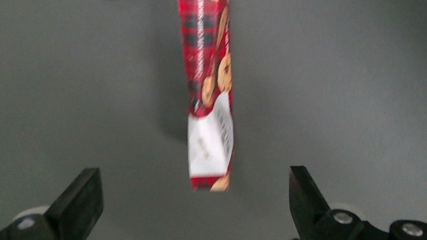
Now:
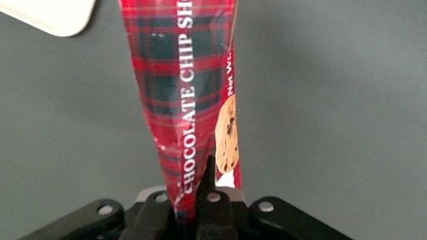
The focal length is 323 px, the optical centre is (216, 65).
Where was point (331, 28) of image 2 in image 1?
[333, 66]
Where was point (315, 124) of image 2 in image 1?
[293, 143]
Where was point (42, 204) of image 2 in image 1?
[21, 144]
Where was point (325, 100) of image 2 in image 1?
[308, 124]
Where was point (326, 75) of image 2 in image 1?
[316, 104]
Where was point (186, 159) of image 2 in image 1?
moved
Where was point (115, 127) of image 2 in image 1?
[118, 92]
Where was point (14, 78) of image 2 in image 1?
[43, 19]
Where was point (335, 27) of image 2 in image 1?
[336, 66]
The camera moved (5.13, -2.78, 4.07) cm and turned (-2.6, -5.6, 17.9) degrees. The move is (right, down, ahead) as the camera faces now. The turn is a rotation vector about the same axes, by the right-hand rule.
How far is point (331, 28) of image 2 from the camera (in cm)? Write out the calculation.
Same point in image 1: (333, 66)
Lens distortion: small
Without the rotation = (333, 66) rotated by (2.6, 5.6, -17.9) degrees = (362, 9)
Shift in x = 362 − 331 = 31 px
Pixels from centre = 362 − 216 = 146 px
Depth = (focal length × move right − pixels from centre × move ahead) ÷ shift = (323 × 5.13 − 146 × 4.07) ÷ 31 = (1656.99 − 594.22) ÷ 31 = 1062.77 ÷ 31 = 34.3 cm
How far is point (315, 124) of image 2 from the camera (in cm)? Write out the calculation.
Same point in image 1: (293, 143)
Lens distortion: small
Without the rotation = (293, 143) rotated by (2.6, 5.6, -17.9) degrees = (345, 97)
Shift in x = 345 − 315 = 30 px
Pixels from centre = 345 − 216 = 129 px
Depth = (focal length × move right − pixels from centre × move ahead) ÷ shift = (323 × 5.13 − 129 × 4.07) ÷ 30 = (1656.99 − 525.03) ÷ 30 = 1131.96 ÷ 30 = 37.7 cm
